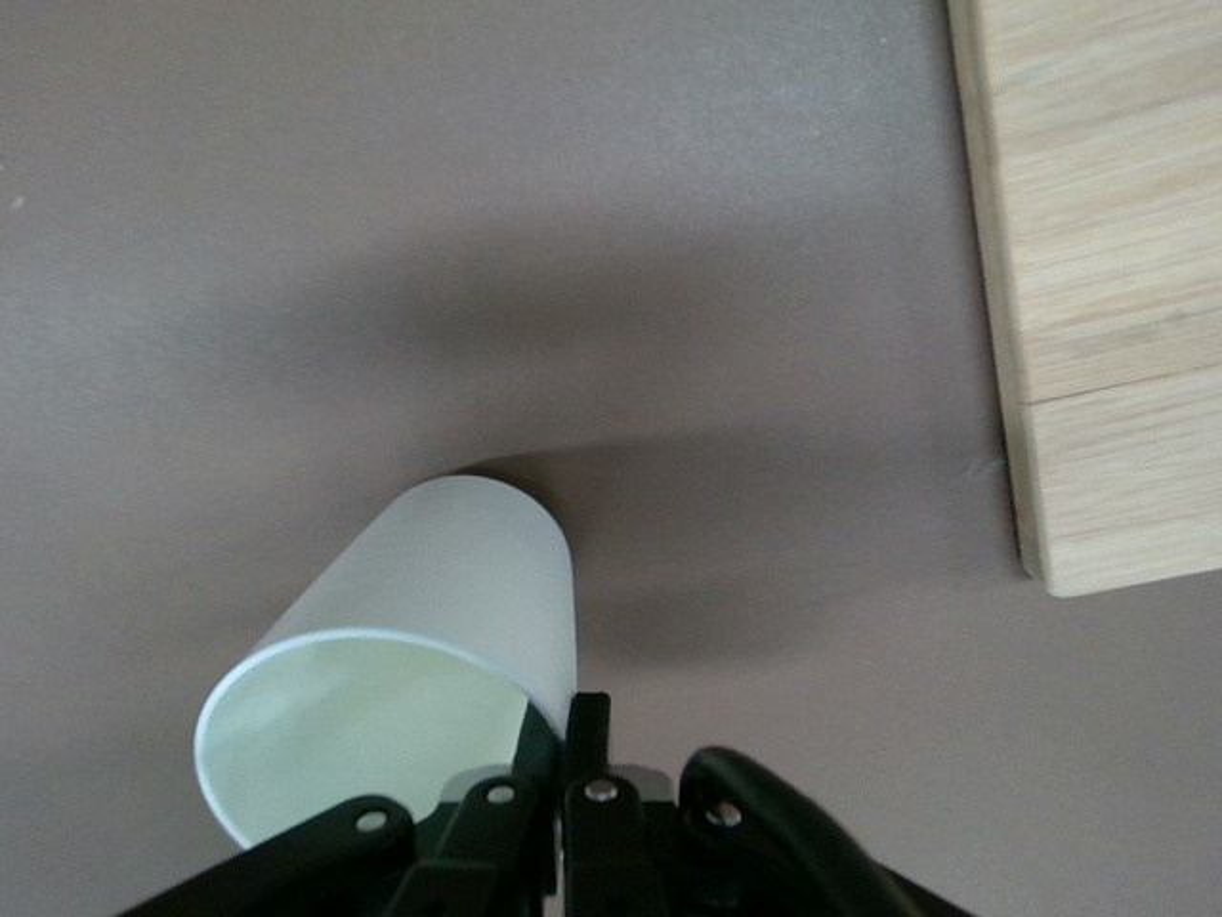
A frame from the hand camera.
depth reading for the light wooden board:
15.7 cm
